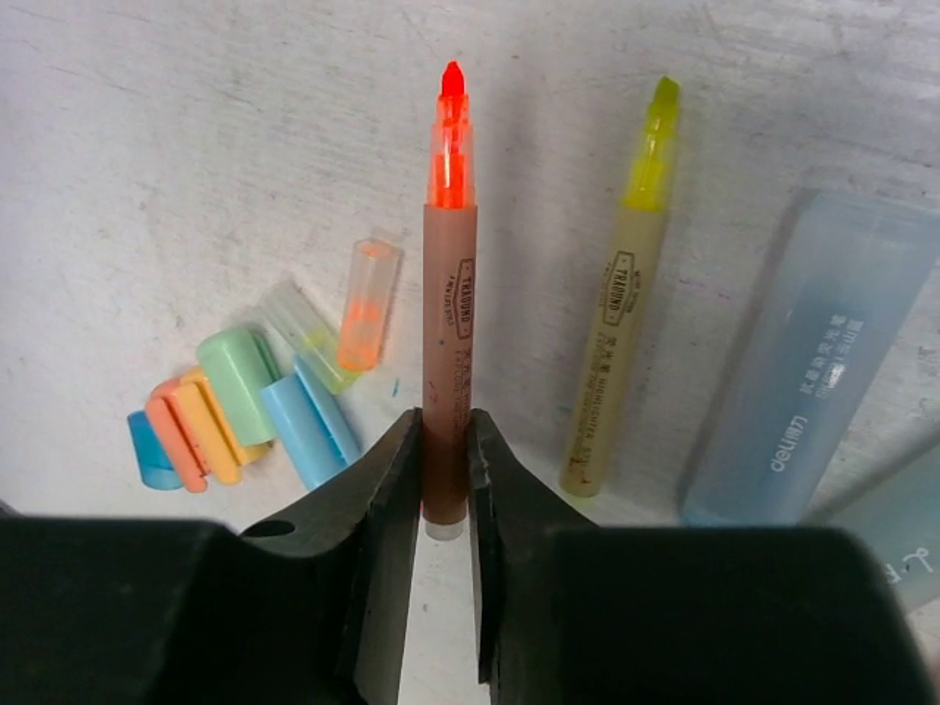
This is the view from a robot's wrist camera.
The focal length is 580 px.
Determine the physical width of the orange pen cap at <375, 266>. About 1.1 cm across.
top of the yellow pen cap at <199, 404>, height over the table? It reaches 1.8 cm.
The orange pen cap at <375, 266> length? 4.1 cm end to end.
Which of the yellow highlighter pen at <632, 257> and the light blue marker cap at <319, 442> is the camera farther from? The light blue marker cap is more distant.
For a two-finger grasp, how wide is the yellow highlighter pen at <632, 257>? Something like 1.1 cm.
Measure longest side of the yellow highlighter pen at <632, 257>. It comes to about 9.9 cm.
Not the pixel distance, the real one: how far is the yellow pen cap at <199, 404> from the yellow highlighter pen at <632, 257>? I get 16.1 cm.
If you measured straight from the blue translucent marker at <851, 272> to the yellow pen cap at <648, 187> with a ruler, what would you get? They're about 4.1 cm apart.
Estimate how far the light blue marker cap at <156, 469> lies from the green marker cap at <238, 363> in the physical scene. The distance is about 9.1 cm.
